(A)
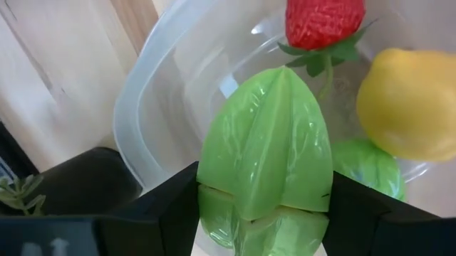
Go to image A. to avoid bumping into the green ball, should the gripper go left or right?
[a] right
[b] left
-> [b] left
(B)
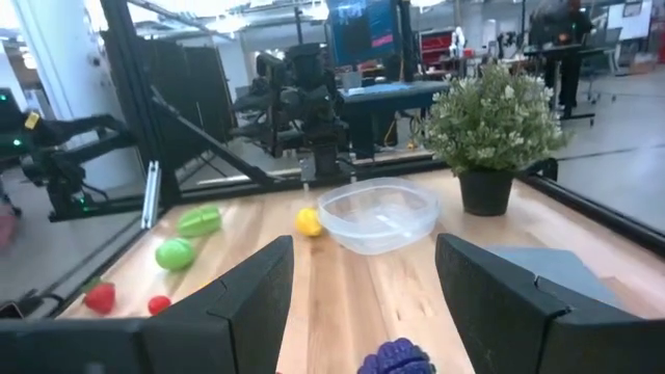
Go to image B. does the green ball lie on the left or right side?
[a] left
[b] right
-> [a] left
